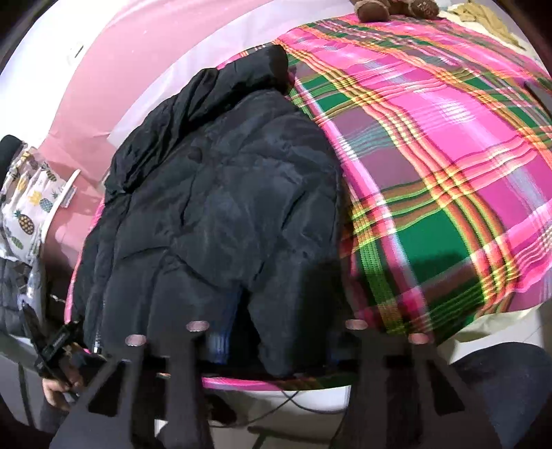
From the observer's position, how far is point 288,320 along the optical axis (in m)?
0.078

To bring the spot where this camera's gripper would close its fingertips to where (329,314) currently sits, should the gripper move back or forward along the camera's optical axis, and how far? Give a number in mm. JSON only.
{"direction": "back", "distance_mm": 50}

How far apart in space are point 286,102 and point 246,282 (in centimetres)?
17.6

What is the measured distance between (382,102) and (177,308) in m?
0.243

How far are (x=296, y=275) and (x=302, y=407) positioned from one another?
0.529 meters

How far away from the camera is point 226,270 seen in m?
0.116

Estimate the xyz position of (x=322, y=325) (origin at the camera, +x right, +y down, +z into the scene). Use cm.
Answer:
(1.9, 3.7, 7.8)

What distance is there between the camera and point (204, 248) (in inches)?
5.21

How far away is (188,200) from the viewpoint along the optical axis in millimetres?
175

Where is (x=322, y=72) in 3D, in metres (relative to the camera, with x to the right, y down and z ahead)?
(0.075, -0.251, 0.259)

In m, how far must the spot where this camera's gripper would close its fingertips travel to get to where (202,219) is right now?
0.072

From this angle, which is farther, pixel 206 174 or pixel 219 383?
pixel 206 174

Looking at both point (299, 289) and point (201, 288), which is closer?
point (299, 289)

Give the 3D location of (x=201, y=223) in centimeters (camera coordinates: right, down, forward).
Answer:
(-5.2, -0.6, 14.6)

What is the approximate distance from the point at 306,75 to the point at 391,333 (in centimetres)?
35.6

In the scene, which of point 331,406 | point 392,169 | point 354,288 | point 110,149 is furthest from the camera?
point 110,149

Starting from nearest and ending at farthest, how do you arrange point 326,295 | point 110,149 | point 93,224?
point 326,295, point 93,224, point 110,149

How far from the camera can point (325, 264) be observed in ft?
0.266

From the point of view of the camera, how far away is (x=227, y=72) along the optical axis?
0.262 meters

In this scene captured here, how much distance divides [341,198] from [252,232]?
0.155 feet

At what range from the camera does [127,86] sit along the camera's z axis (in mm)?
644

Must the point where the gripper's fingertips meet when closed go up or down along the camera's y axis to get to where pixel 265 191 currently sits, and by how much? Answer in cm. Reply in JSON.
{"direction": "up", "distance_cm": 5.8}

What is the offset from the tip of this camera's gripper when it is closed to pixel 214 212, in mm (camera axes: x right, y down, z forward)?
(-42, -50, 10)

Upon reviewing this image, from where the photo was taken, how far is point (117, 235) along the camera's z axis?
0.210m

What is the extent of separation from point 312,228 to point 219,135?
16.9 cm

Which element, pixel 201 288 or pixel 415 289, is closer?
pixel 415 289

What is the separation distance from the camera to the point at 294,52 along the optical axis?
0.395 m
